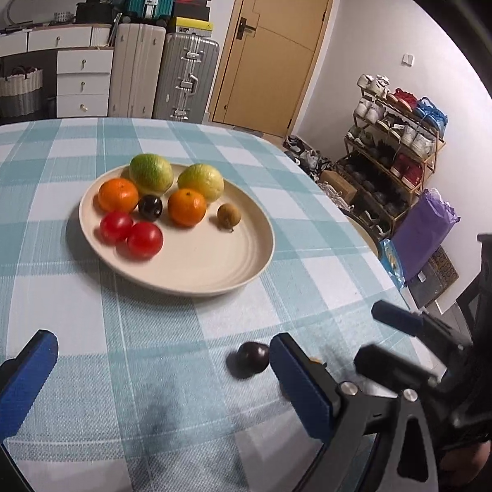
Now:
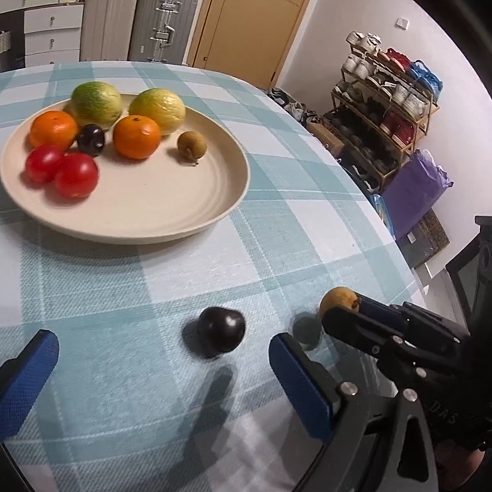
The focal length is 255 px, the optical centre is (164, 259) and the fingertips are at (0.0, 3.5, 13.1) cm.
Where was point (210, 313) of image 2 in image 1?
[246, 346]
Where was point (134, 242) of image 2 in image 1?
[190, 295]
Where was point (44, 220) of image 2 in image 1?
[123, 272]
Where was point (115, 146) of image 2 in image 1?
[170, 214]
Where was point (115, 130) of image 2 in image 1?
[170, 200]
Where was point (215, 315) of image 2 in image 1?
[250, 347]
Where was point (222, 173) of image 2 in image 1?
[252, 239]
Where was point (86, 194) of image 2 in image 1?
[153, 255]
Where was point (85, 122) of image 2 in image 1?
[144, 190]
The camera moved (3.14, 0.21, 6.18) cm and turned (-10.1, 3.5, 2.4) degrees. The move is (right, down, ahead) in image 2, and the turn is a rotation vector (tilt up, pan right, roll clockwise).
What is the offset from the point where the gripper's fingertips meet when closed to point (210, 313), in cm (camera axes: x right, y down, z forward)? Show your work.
In image 1: (246, 346)
Lens distortion: too large to triangulate
Depth: about 14.0 cm
Right of the camera: about 2.6 cm
Down from the camera: about 3.1 cm
From the fingertips = (right, down, depth) - fingertips = (2.6, 3.1, 14.0) - (0.0, 3.5, 13.1) = (2.6, -0.4, 0.9) cm
Between the fingers? maybe
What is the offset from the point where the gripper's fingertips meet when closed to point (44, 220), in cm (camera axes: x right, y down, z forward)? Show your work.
In image 1: (123, 272)
Lens distortion: too large to triangulate
Depth: about 14.1 cm
Right of the camera: about -7.3 cm
Down from the camera: about -2.4 cm
From the fingertips = (right, down, depth) - fingertips = (-7.3, -2.4, 14.1) - (0.0, 3.5, 13.1) = (-7.3, -5.9, 1.0) cm
Between the fingers? no
